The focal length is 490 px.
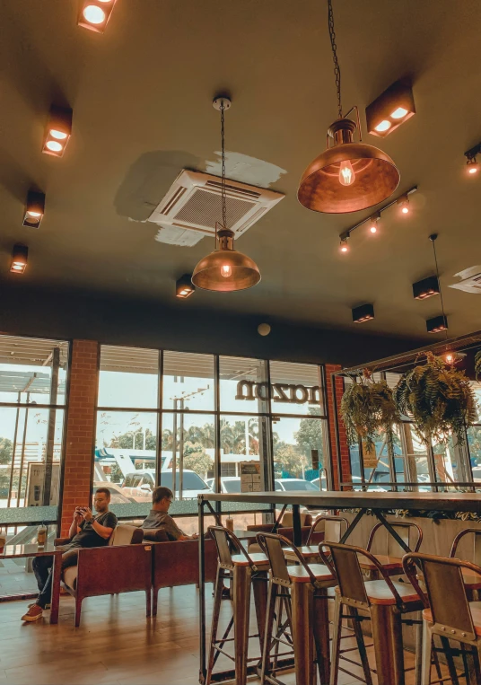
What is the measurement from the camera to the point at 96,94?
10.7 ft

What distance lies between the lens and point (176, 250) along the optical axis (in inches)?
216

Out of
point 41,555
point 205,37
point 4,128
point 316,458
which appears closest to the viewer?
point 205,37

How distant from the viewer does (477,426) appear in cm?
1025

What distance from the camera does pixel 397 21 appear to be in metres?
2.80

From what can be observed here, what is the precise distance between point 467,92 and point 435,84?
0.25 m

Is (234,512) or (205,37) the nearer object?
(205,37)

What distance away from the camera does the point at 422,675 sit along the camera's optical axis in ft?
5.74

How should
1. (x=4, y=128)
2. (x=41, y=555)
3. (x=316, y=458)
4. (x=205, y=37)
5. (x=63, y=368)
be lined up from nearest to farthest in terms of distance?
(x=205, y=37) → (x=4, y=128) → (x=41, y=555) → (x=63, y=368) → (x=316, y=458)

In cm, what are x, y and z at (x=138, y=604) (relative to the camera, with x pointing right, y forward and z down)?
(-104, 503, 267)

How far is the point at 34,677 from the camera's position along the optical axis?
3.19 m

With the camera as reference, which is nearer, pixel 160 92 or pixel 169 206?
pixel 160 92

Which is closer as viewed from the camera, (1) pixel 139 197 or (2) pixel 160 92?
(2) pixel 160 92

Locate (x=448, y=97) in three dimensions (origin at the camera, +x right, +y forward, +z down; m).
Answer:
(1.40, 3.34, -1.65)

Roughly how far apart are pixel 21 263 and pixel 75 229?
0.79m

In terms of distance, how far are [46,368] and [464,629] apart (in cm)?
605

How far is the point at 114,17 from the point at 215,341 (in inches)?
207

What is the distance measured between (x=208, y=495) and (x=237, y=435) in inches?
171

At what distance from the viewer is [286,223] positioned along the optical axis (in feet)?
16.2

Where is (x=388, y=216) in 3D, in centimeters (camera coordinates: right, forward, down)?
(145, 484, -123)

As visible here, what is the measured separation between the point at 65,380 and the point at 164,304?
5.72 feet

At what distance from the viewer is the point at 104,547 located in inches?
180

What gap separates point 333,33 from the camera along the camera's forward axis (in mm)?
2742
